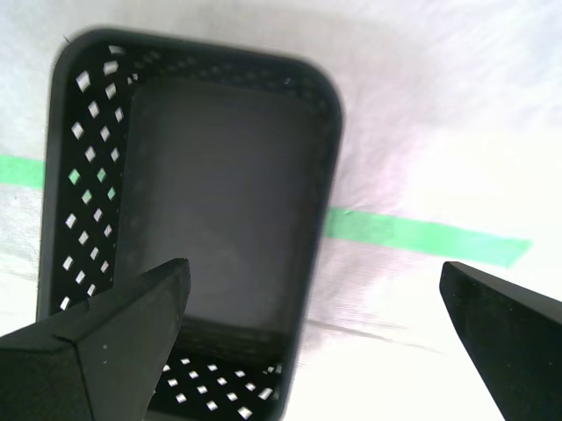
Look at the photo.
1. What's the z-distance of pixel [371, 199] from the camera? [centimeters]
21 cm
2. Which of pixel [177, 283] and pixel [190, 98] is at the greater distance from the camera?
Pixel [190, 98]
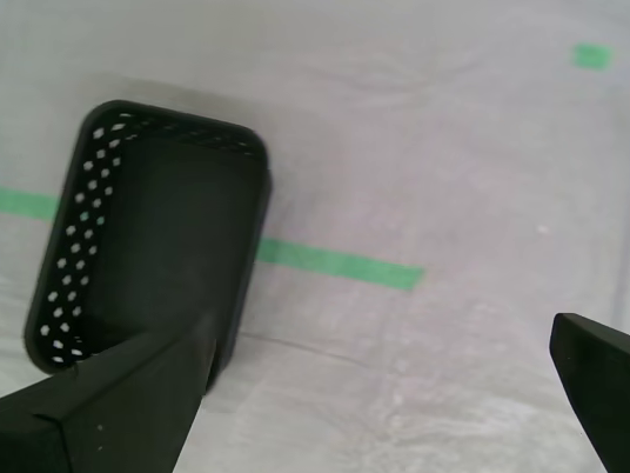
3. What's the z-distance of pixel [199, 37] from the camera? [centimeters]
39 cm
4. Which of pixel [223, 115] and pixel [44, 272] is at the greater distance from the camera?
Pixel [223, 115]
